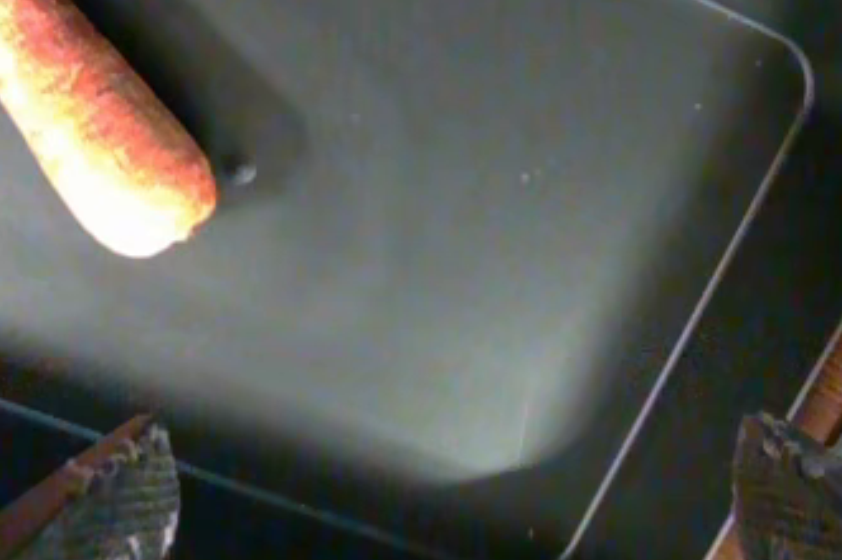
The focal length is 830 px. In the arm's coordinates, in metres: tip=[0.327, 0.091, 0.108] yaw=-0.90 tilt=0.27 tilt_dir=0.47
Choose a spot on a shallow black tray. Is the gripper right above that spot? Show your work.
Shallow black tray: at (407, 216)
Going straight down, the gripper lands at: (436, 211)
Gap right in the image ≈ -0.008 m
Gap up in the image ≈ -0.001 m
Image right, in the arm's axes = (cos(yaw), sin(yaw)) = (cos(-0.90), sin(-0.90)) = (0.622, -0.783)
Image up, in the arm's axes = (-sin(yaw), cos(yaw)) = (0.783, 0.622)
Move = gap right · image right + gap up · image up = -0.008 · (0.622, -0.783) + (-0.001) · (0.783, 0.622) = (-0.006, 0.006) m
Goal = tip + move = (0.327, 0.091) + (-0.006, 0.006) = (0.321, 0.097) m
Length of the move = √((-0.006)² + 0.006²) = 0.008 m
Lined up (within 0.02 m)? 0.008 < 0.02, so yes
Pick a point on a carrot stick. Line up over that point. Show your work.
Carrot stick: at (16, 29)
Going straight down, the gripper lands at: (436, 211)
Gap right in the image ≈ -0.093 m
Gap up in the image ≈ 0.046 m
Image right, in the arm's axes = (cos(yaw), sin(yaw)) = (cos(-0.90), sin(-0.90)) = (0.622, -0.783)
Image up, in the arm's axes = (-sin(yaw), cos(yaw)) = (0.783, 0.622)
Move = gap right · image right + gap up · image up = -0.093 · (0.622, -0.783) + 0.046 · (0.783, 0.622) = (-0.022, 0.101) m
Goal = tip + move = (0.327, 0.091) + (-0.022, 0.101) = (0.305, 0.192) m
Length of the move = √((-0.022)² + 0.101²) = 0.103 m
Already lined up (within 0.02 m)? 0.103 ≥ 0.02, so no
